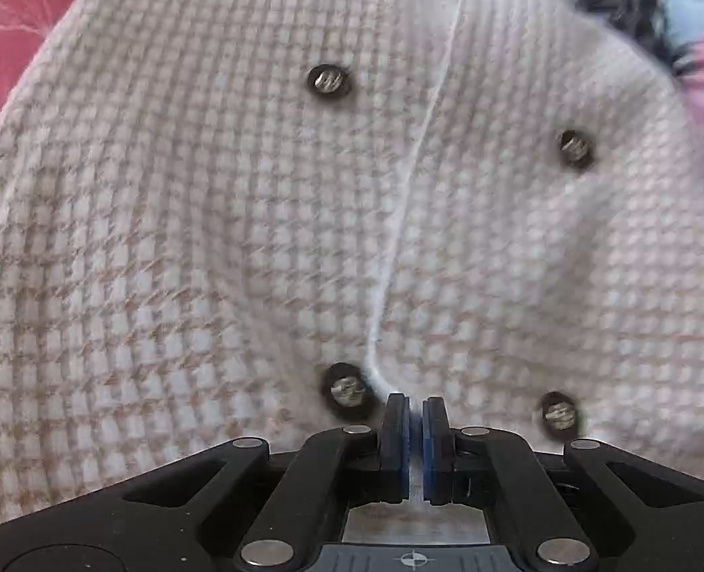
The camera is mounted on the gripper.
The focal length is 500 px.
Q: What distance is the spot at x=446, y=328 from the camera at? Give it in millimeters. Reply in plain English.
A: The spot at x=446, y=328 sits 225mm from the camera.
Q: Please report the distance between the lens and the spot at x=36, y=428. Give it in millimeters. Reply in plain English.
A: The distance between the lens and the spot at x=36, y=428 is 159mm.
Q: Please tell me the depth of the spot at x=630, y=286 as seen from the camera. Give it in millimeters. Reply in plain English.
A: The spot at x=630, y=286 appears at a camera distance of 253mm.
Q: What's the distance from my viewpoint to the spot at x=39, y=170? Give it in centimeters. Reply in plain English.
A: The z-distance from the camera to the spot at x=39, y=170 is 19.4cm.
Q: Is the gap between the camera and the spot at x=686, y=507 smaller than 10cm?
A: yes
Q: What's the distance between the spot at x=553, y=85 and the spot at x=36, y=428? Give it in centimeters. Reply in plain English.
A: The real-world distance between the spot at x=553, y=85 and the spot at x=36, y=428 is approximately 33.8cm.
